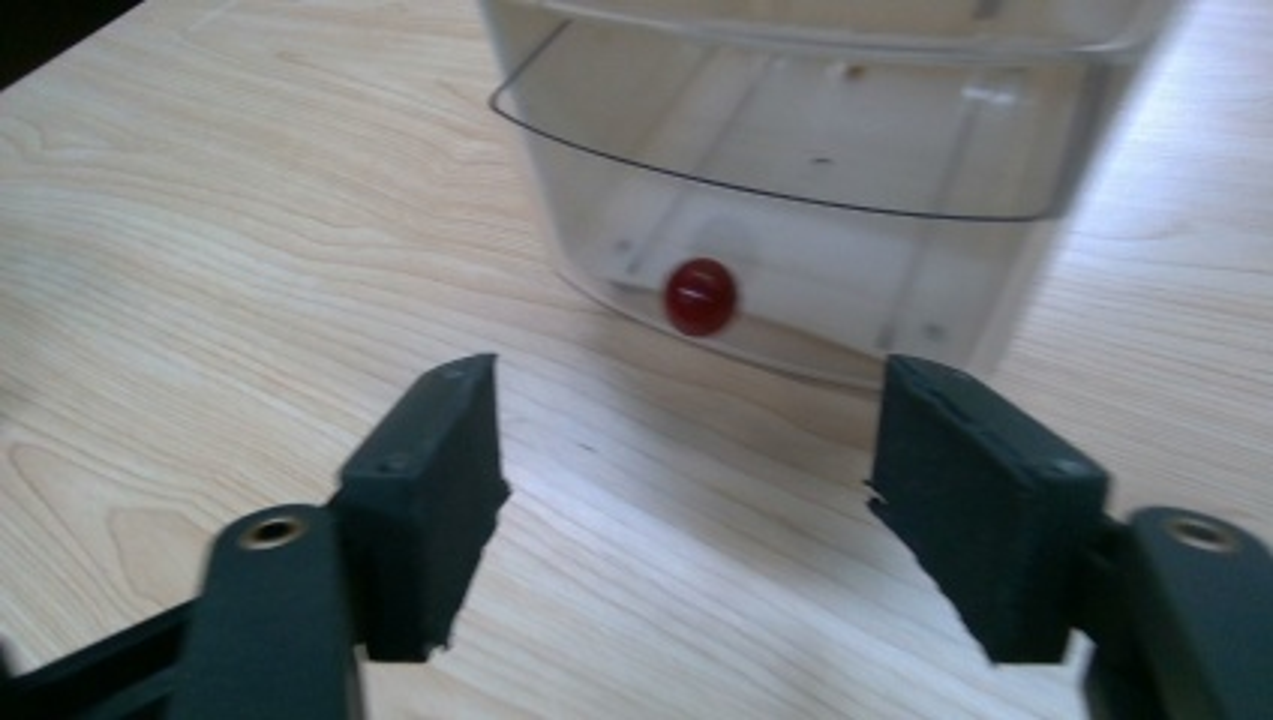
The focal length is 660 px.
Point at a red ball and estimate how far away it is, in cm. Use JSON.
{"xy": [701, 292], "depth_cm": 17.8}
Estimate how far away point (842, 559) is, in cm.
16.1
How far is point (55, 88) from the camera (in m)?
0.381
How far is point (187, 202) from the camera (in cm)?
29.3
